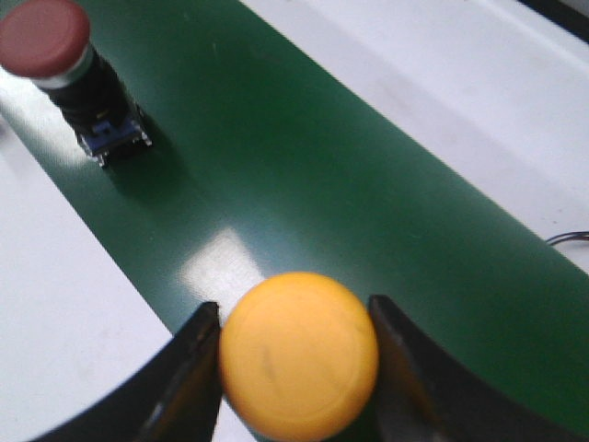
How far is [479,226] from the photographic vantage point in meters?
0.205

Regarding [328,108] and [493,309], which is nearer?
[493,309]

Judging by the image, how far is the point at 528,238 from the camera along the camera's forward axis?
0.201 meters

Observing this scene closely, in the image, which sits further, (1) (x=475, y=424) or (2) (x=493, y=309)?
(2) (x=493, y=309)

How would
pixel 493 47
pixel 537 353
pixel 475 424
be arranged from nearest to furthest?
pixel 475 424
pixel 537 353
pixel 493 47

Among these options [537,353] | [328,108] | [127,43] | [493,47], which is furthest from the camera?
[493,47]

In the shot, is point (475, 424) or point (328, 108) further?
point (328, 108)

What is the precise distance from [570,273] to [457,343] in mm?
56

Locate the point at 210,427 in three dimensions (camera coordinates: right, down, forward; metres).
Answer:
(-0.017, 0.045, 0.095)

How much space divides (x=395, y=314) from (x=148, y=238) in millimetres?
154

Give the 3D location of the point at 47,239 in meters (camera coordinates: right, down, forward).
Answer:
(-0.164, 0.020, 0.307)

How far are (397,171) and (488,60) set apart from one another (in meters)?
0.160

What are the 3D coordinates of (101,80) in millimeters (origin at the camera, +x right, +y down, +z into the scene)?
(-83, -57, 199)

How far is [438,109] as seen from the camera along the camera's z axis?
31.2 centimetres

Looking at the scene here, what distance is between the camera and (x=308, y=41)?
13.67 inches

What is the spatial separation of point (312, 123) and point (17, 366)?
22.8 cm

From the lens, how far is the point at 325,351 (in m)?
0.099

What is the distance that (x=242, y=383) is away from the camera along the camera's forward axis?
0.097 m

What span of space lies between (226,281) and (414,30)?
0.243m

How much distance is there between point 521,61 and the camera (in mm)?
320

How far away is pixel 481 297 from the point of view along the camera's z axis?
0.194 m

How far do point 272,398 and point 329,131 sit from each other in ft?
0.534

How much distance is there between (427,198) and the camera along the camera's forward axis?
21.4cm
